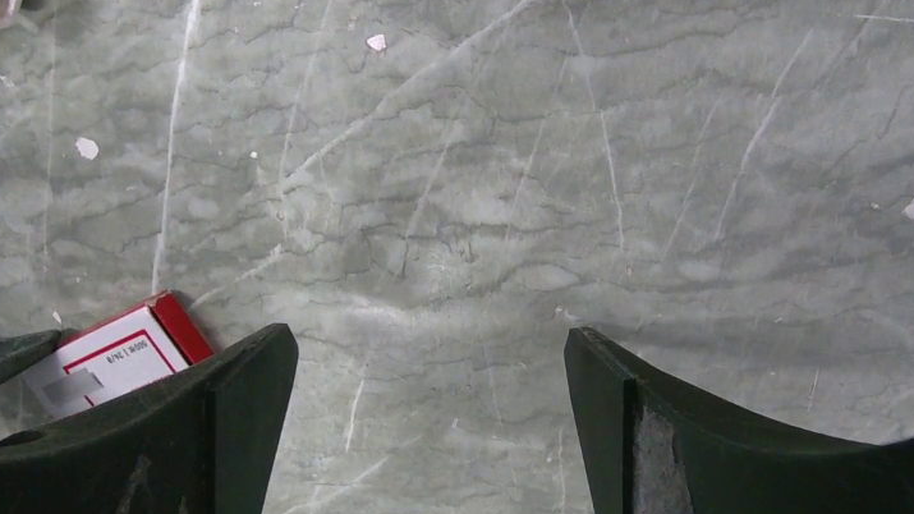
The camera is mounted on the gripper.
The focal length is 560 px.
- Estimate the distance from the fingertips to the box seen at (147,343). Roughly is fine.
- The box seen at (147,343) lies roughly 10 centimeters from the fingertips.
